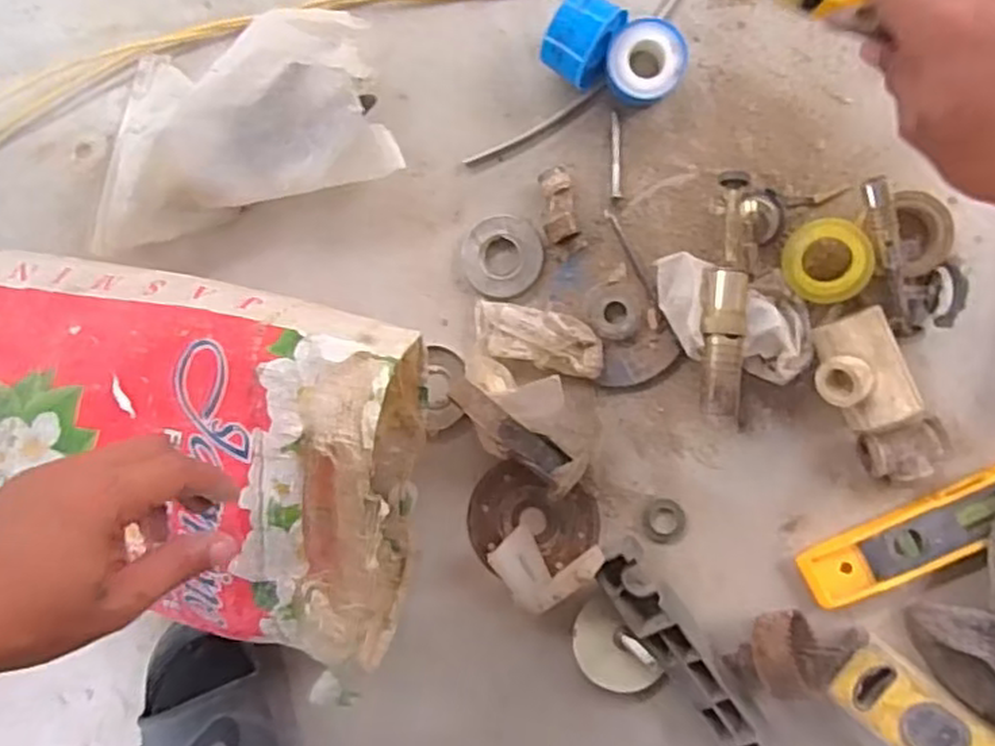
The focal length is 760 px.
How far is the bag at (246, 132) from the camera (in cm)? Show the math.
Edges: (91, 239), (401, 149)
True span ≈ 22.6 cm
Apparent span = √((401 − 91)² + (239 − 149)²) = 323 px
Depth = focal length × true span / apparent span = 760 × 22.6 / 323 = 53.2 cm
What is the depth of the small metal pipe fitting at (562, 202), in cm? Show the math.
Edges: (552, 167), (564, 246)
True span ≈ 5.4 cm
Apparent span = √((564 − 552)² + (246 − 167)²) = 80 px
Depth = focal length × true span / apparent span = 760 × 5.4 / 80 = 51.3 cm
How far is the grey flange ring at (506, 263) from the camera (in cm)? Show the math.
Edges: (457, 258), (545, 258)
True span ≈ 6.2 cm
Apparent span = 545 − 457 = 88 px
Depth = focal length × true span / apparent span = 760 × 6.2 / 88 = 53.5 cm
